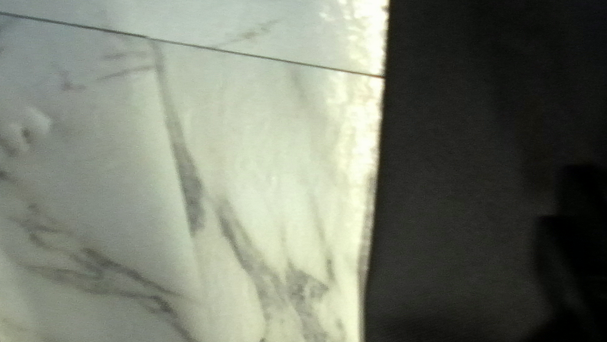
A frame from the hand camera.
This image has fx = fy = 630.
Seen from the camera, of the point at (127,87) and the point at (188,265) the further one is the point at (188,265).
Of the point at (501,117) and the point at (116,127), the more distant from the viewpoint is the point at (116,127).
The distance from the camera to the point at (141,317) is 295 millimeters.
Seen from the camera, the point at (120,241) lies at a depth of 270 millimeters.
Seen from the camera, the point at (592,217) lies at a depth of 124 millimeters.
